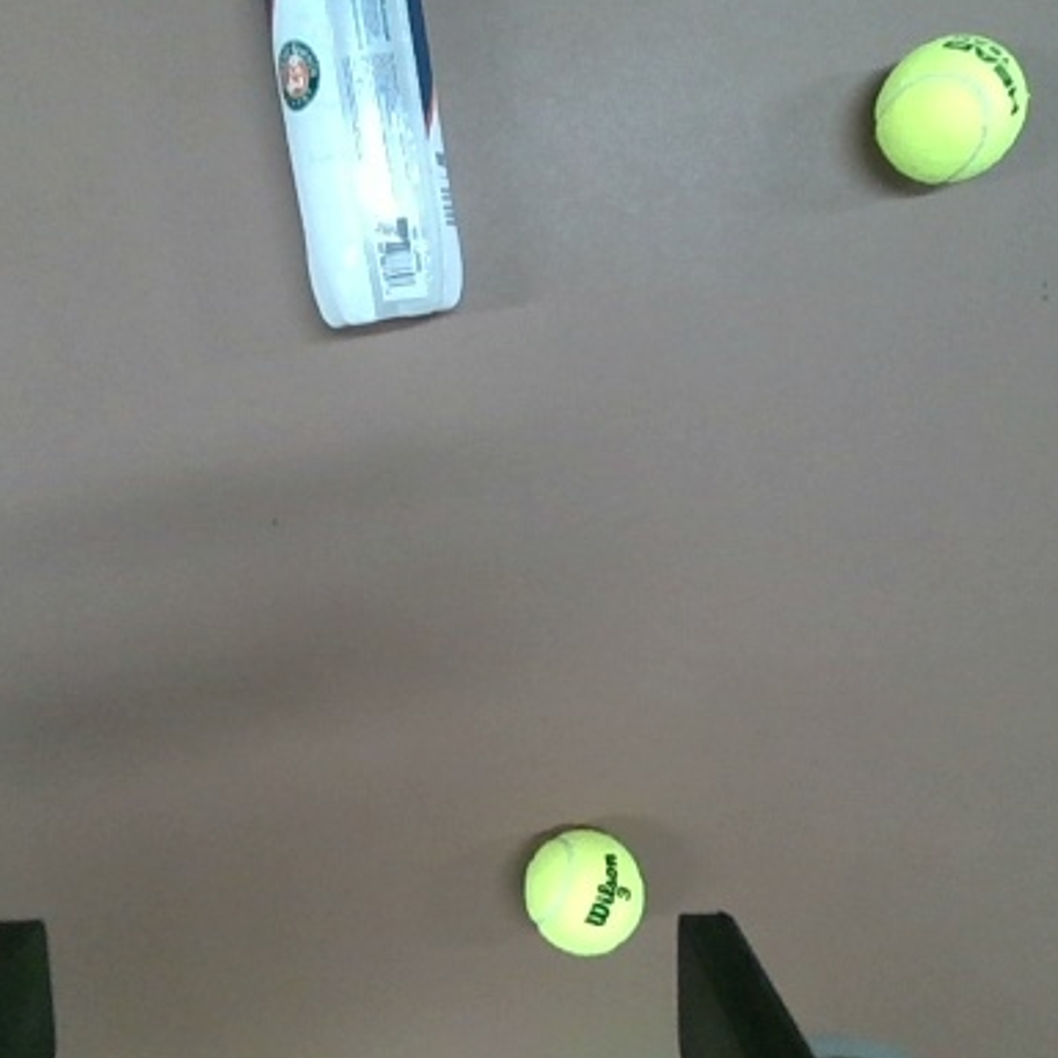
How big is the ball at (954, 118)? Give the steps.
Actual span ≈ 6.6 cm
Edges: (919, 47), (982, 173)
Span in pixels = √((982 − 919)² + (173 − 47)²) = 141 px
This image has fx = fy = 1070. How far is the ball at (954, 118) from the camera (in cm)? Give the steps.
Distance = focal length × actual span / span in pixels = 1070 × 6.6 / 141 = 50.1 cm
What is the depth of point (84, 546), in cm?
60.3
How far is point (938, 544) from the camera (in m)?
0.594
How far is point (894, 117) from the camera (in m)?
0.508
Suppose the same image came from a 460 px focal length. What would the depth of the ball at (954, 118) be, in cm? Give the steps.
Distance = focal length × actual span / span in pixels = 460 × 6.6 / 141 = 21.5 cm
